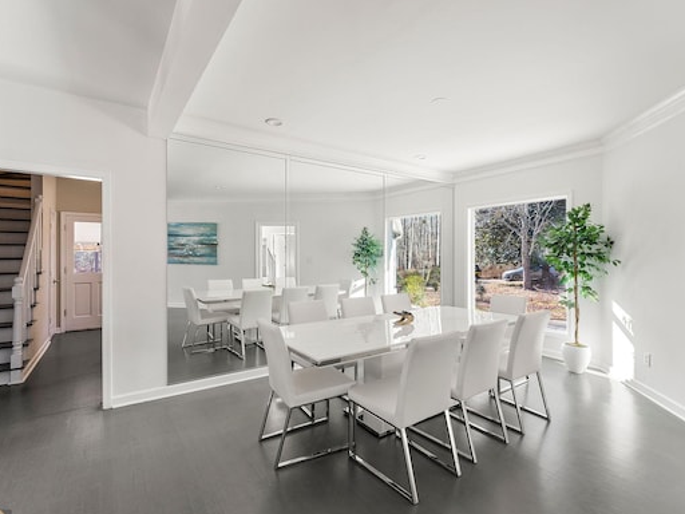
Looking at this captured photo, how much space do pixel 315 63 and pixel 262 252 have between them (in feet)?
7.11

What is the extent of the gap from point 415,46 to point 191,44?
1.32m

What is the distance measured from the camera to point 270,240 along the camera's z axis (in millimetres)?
4084

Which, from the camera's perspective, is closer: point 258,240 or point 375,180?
point 258,240

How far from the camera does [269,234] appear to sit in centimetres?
408

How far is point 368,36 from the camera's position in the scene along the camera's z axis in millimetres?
2125

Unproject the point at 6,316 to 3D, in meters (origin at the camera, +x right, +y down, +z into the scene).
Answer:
(-3.60, 0.63, 3.96)

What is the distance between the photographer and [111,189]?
318 centimetres

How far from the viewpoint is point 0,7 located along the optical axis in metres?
1.96

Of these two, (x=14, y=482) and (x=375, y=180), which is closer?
(x=14, y=482)

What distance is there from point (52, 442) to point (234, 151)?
2.86 meters

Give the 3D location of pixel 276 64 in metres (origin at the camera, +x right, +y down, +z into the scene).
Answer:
(-0.45, -1.33, 2.46)

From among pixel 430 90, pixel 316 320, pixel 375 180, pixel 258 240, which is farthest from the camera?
pixel 375 180

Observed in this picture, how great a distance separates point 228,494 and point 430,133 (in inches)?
143

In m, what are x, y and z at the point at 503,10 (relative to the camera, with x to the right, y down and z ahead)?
(0.87, -1.33, 1.86)

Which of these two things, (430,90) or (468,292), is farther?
(468,292)

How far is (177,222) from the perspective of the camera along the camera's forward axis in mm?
3519

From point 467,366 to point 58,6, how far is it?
3135mm

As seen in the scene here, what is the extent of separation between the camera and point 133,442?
2606 mm

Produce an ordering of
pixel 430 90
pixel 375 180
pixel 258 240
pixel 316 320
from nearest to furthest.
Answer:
pixel 430 90 < pixel 316 320 < pixel 258 240 < pixel 375 180

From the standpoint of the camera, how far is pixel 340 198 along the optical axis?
4770 millimetres

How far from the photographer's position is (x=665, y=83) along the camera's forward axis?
8.79 feet

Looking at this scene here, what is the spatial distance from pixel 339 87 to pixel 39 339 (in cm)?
490
